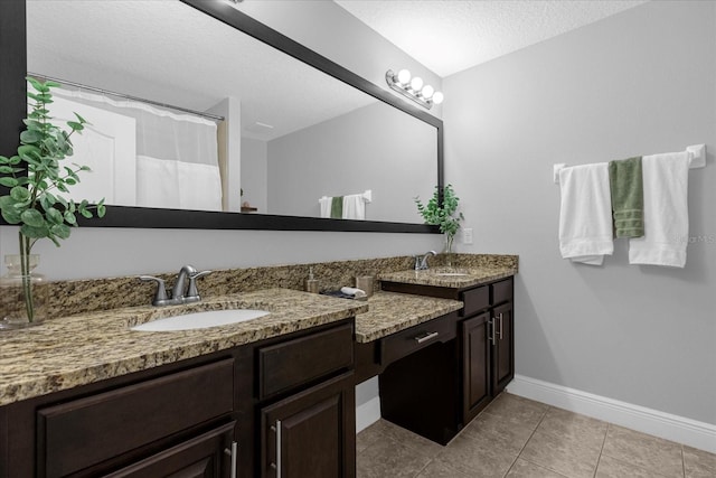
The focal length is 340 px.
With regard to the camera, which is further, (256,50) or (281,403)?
(256,50)

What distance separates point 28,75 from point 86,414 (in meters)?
0.98

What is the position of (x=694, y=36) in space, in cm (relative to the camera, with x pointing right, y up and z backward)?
(179, 108, -183)

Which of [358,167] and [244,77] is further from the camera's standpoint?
[358,167]

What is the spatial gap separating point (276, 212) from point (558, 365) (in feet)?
6.79

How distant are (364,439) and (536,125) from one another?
227 centimetres

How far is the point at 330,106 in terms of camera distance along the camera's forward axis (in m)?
1.87

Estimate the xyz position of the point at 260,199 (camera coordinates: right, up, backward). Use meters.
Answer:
(-0.43, 0.17, -1.52)

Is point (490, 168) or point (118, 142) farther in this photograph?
point (490, 168)

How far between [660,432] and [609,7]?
2.44 metres

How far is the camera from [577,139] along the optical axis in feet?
7.18

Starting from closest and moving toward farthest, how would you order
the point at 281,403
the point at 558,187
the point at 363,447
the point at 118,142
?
the point at 281,403, the point at 118,142, the point at 363,447, the point at 558,187

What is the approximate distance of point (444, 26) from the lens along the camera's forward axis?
2145 millimetres

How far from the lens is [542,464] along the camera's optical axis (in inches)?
65.4

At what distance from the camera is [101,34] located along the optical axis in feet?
3.64

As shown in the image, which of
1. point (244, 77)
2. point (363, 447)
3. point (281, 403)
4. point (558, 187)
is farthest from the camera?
point (558, 187)

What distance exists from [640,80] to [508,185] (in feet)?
2.97

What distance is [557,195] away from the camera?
2.26 meters

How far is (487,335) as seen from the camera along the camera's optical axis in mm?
2035

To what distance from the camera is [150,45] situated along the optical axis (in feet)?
3.98

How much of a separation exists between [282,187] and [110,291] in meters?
0.80

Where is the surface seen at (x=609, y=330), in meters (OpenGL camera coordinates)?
(1.53, -0.56, -2.09)

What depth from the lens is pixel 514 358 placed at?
95.5 inches
